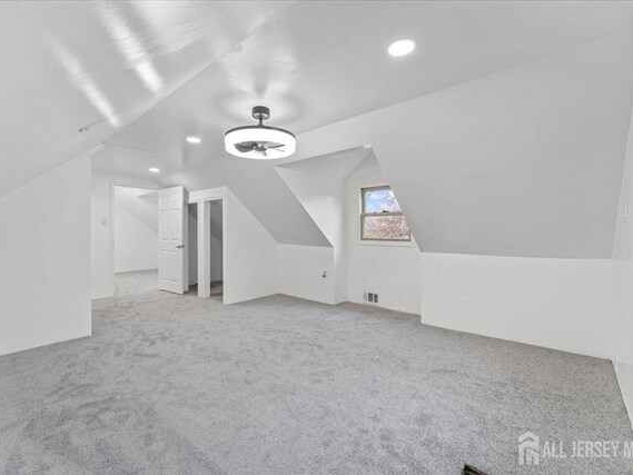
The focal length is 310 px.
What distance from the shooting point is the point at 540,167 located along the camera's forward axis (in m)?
2.65

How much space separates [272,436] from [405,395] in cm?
104

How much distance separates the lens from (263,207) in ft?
17.0

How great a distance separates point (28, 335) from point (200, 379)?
213 centimetres

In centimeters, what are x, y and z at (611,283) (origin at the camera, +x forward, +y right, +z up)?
(299, 281, -43)

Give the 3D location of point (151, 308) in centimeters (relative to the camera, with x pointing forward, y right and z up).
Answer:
(473, -259, -112)

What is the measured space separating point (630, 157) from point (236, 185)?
4516 mm

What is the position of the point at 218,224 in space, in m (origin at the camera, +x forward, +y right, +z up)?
(7.05, -2.29, 0.31)

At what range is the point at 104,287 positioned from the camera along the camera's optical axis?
547 centimetres

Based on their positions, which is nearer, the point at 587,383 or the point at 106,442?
the point at 106,442

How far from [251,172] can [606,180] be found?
3.91m

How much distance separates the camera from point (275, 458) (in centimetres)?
164

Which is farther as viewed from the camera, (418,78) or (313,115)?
(313,115)

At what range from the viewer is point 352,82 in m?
2.39

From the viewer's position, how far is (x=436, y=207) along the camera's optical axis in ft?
11.3

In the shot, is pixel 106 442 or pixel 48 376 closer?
pixel 106 442

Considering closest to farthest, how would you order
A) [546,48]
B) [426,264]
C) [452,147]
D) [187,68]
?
[187,68] < [546,48] < [452,147] < [426,264]

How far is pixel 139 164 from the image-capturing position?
4.87 m

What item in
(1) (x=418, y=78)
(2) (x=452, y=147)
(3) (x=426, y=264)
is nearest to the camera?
(1) (x=418, y=78)

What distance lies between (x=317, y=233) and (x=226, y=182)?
5.74 ft

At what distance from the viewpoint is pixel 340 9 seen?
1.60 metres

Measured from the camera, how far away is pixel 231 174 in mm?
4760

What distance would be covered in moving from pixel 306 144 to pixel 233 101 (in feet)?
3.88
